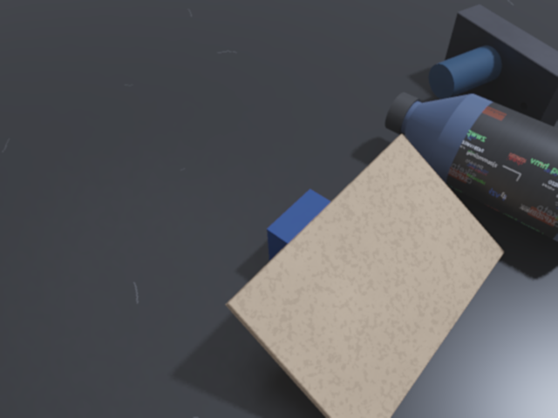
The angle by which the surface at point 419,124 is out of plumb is 29°.
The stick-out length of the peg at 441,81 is 5.0cm.
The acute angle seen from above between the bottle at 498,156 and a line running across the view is 40°.
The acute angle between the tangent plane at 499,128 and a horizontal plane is 18°.
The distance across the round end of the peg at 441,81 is 2.9cm.
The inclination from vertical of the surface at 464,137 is 46°.
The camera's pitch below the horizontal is 51°.
